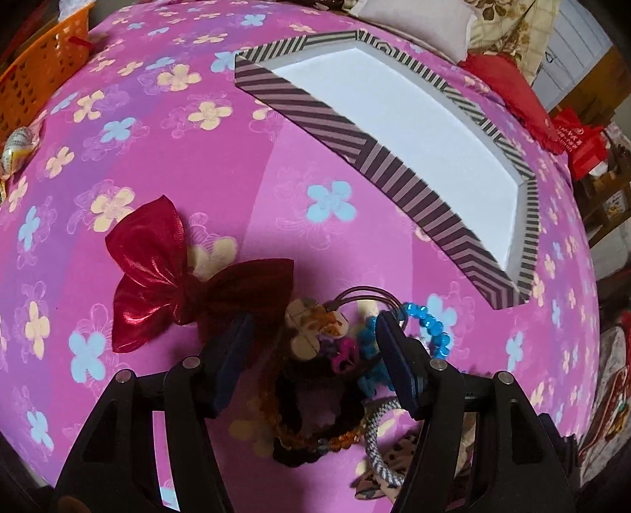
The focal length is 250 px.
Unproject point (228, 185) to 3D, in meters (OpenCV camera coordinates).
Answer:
(-0.058, -0.047, 0.153)

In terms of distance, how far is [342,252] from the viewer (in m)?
0.157

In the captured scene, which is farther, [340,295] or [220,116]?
[220,116]

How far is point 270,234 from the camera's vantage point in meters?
0.149

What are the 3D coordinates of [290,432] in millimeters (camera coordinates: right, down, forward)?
(-13, 91, 104)

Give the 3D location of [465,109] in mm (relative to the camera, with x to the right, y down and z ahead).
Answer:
(205, -200, 244)

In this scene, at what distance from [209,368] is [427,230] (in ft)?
0.560

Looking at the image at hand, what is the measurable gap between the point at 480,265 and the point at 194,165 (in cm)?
22.3

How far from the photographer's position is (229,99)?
0.181m

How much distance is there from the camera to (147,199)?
0.136 m

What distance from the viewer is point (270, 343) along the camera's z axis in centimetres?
12.8

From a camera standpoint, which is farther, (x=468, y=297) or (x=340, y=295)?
(x=468, y=297)

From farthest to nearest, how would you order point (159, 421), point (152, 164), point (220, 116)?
point (220, 116)
point (152, 164)
point (159, 421)

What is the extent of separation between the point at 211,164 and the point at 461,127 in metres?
0.311

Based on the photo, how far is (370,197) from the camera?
0.177m

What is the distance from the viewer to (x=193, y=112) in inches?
6.60

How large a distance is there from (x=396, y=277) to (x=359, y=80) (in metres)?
0.229

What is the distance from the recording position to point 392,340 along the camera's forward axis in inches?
3.63

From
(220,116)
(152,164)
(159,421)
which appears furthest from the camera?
(220,116)

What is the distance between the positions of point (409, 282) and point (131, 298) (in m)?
0.171

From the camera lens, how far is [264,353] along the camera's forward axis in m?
0.126

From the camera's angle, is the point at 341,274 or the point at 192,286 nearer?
the point at 192,286

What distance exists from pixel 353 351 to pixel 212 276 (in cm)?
8.9
